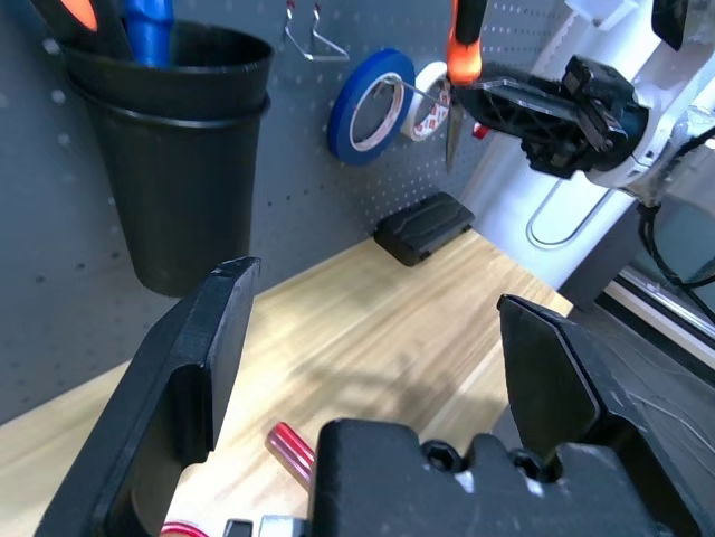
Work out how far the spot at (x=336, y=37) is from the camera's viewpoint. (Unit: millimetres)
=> ~351 mm
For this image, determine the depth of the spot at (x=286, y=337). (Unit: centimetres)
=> ~49.8 cm
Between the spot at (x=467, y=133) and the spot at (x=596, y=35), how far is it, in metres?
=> ~0.338 m
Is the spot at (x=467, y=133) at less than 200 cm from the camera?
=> yes
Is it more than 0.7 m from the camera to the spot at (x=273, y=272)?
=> no
